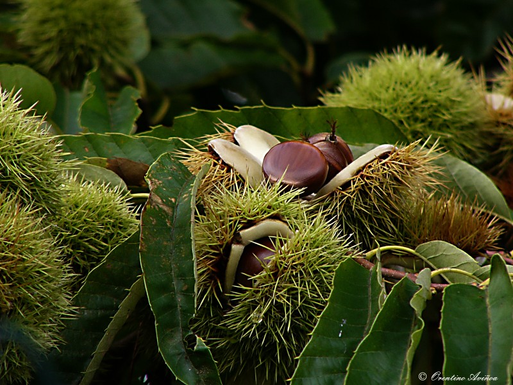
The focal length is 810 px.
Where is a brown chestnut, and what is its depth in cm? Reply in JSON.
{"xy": [296, 165], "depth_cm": 31.7}
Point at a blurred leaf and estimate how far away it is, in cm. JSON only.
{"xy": [295, 123], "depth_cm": 38.0}
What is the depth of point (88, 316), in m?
0.304
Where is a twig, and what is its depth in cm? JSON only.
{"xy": [396, 273], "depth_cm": 30.8}
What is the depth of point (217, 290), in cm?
30.2
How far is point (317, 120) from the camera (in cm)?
38.1
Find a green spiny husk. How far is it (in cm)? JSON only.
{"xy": [421, 99], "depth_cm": 40.0}
